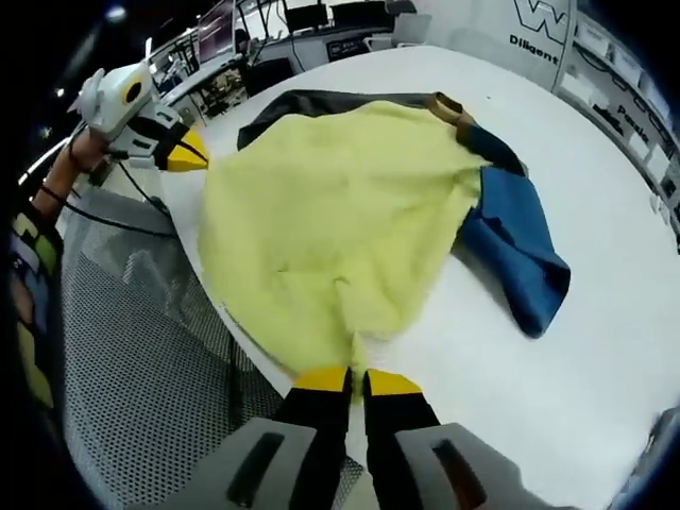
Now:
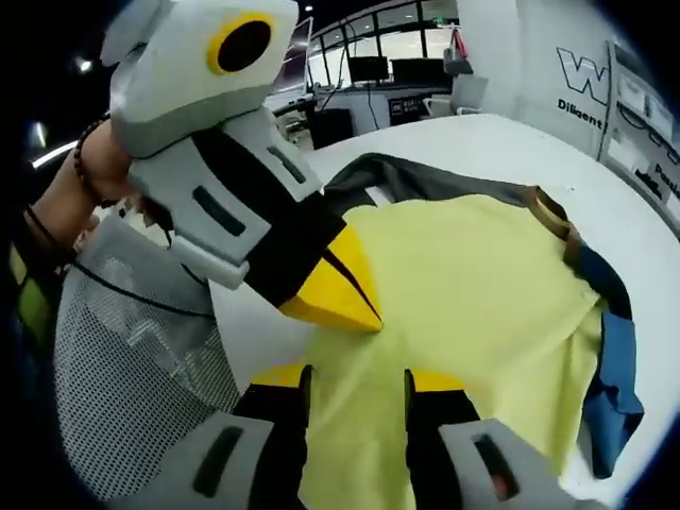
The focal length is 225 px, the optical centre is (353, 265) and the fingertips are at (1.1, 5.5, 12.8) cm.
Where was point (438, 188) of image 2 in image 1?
[341, 104]
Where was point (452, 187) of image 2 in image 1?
[355, 101]
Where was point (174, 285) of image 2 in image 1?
[145, 219]
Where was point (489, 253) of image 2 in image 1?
[378, 139]
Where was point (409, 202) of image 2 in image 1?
[316, 118]
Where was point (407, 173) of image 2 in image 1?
[317, 99]
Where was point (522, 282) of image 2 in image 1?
[407, 155]
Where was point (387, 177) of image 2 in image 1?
[301, 106]
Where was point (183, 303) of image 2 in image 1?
[153, 227]
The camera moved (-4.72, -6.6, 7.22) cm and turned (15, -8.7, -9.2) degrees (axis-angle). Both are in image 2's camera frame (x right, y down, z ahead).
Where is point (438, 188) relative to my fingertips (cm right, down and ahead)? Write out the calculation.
Match in image 1: (341, 104)
Lens distortion: too large to triangulate
Depth by eye: about 27.4 cm
Right of the camera: about 11.4 cm
Down from the camera: about -10.4 cm
From the fingertips = (right, down, depth) - fingertips = (11.4, -10.4, 27.4) - (1.1, 5.5, 12.8) = (10.3, -15.9, 14.6) cm
Between the fingers? no
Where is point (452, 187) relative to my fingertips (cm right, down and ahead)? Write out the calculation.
Match in image 1: (355, 101)
Lens distortion: too large to triangulate
Depth by eye: about 27.3 cm
Right of the camera: about 13.5 cm
Down from the camera: about -10.7 cm
From the fingertips = (right, down, depth) - fingertips = (13.5, -10.7, 27.3) - (1.1, 5.5, 12.8) = (12.4, -16.2, 14.5) cm
Between the fingers? no
